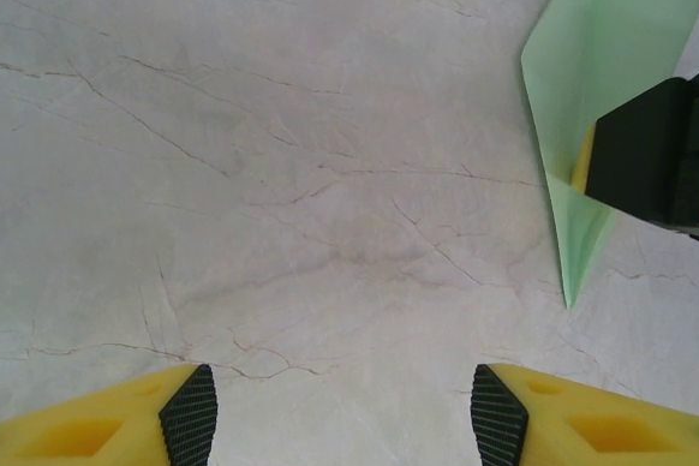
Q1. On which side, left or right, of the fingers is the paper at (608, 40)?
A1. right

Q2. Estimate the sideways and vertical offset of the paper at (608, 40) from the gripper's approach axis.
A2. 0.154 m right, then 0.043 m up

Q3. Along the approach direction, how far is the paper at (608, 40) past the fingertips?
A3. roughly 0.214 m

